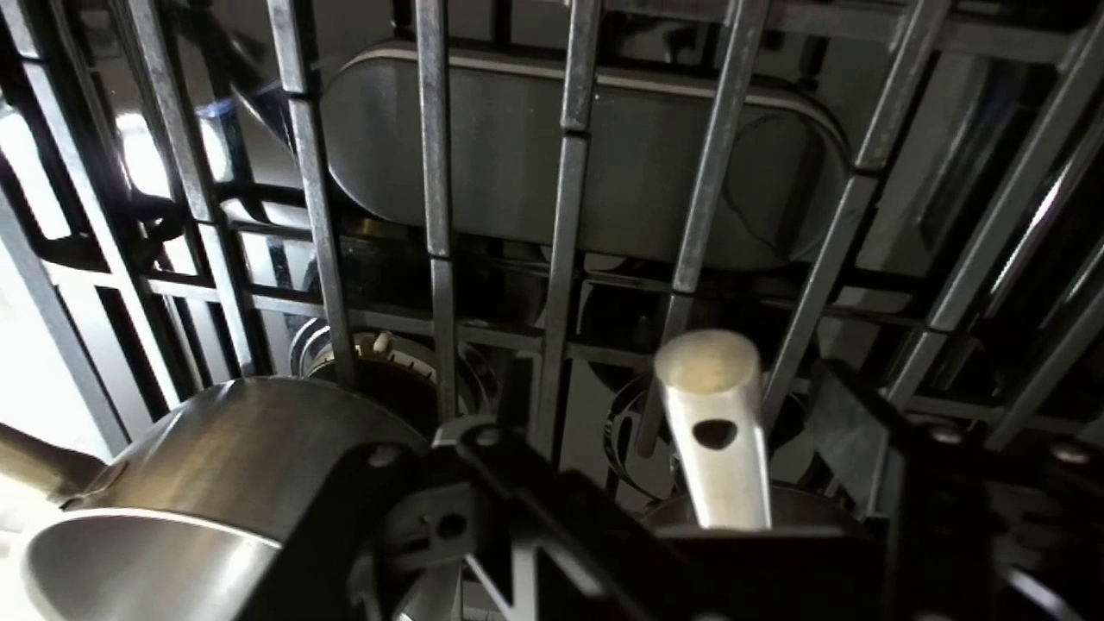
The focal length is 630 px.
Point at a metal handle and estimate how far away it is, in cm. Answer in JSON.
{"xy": [55, 471], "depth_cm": 24.8}
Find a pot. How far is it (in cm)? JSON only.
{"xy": [155, 550], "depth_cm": 33.1}
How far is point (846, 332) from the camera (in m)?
0.288
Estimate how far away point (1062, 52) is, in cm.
18.7
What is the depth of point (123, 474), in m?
0.254
